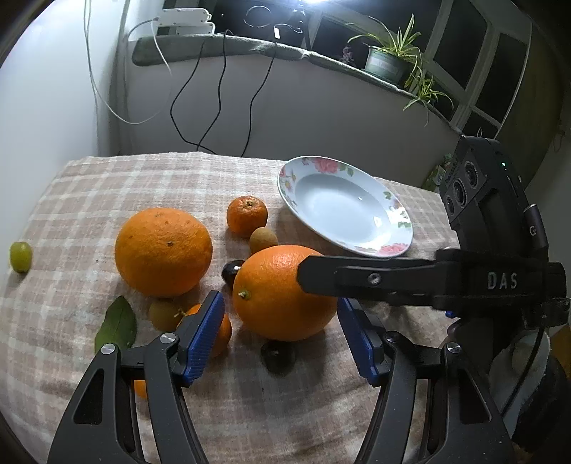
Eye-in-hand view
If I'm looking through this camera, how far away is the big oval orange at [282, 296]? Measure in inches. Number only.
4.3
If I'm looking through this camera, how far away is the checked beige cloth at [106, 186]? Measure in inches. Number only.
8.1
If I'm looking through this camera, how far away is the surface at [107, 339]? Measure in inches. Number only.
4.2
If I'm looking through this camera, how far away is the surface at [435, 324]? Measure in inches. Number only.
7.4
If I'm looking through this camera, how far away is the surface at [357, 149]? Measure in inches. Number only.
25.9
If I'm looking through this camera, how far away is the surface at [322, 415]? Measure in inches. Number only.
4.5
